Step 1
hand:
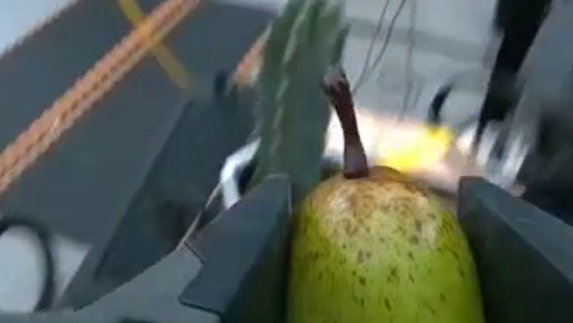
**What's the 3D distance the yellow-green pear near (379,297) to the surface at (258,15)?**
8.4 feet.

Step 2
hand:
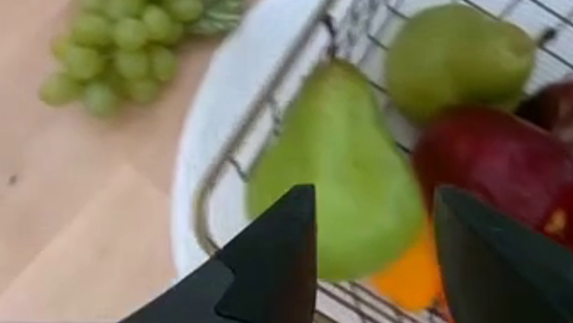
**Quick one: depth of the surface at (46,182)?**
1.1 feet.

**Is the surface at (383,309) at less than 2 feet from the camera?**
Yes.

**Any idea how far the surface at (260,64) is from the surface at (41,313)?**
0.6 feet.

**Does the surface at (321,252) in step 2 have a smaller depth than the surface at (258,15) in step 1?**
Yes.

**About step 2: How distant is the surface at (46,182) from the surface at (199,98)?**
0.3 feet.

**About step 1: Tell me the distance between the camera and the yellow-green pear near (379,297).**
0.3 feet.

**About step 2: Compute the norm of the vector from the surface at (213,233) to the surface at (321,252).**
0.4 feet.

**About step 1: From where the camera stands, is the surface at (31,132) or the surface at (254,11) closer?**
The surface at (31,132).

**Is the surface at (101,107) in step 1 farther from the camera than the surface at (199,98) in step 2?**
Yes.

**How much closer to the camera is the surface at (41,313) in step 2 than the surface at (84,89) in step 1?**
6.1 feet.

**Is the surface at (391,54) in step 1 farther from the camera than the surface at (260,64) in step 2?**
Yes.

